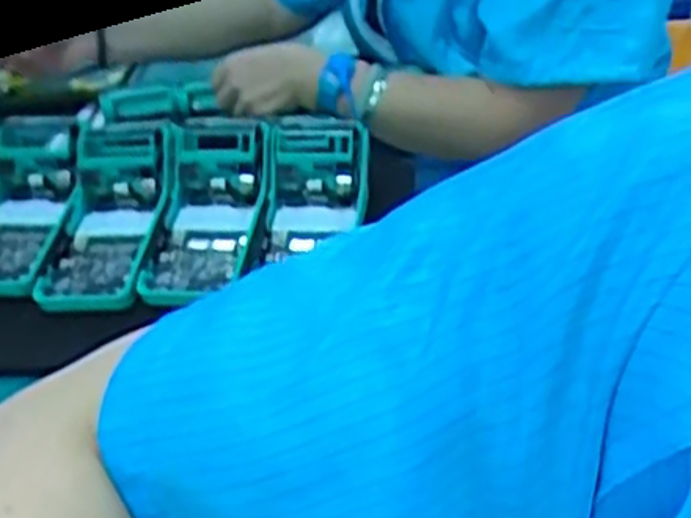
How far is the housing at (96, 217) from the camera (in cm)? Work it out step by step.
Edges: (138, 121), (80, 312)
Actual size ≈ 16.4 cm
Apparent size = √((138 − 80)² + (312 − 121)²) = 200 px
Focal length ≈ 930 px
Depth = focal length × actual size / apparent size = 930 × 16.4 / 200 = 76.3 cm
